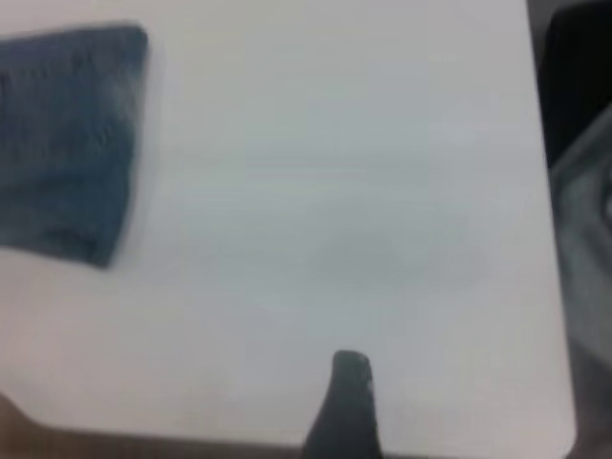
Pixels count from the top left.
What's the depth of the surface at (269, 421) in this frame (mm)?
432mm
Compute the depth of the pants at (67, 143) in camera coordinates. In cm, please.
54cm
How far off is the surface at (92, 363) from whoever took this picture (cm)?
45cm
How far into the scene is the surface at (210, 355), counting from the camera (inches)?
18in
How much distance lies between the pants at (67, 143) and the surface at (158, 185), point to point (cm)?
10cm
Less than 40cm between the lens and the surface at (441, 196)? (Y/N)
N
